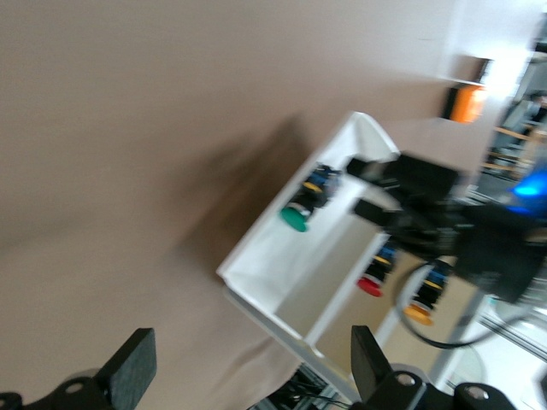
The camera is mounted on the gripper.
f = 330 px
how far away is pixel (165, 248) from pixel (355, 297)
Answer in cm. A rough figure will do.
25 centimeters
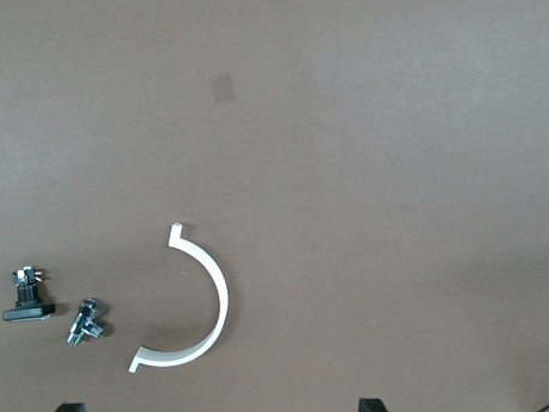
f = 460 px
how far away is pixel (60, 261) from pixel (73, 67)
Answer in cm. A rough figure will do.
23 centimeters
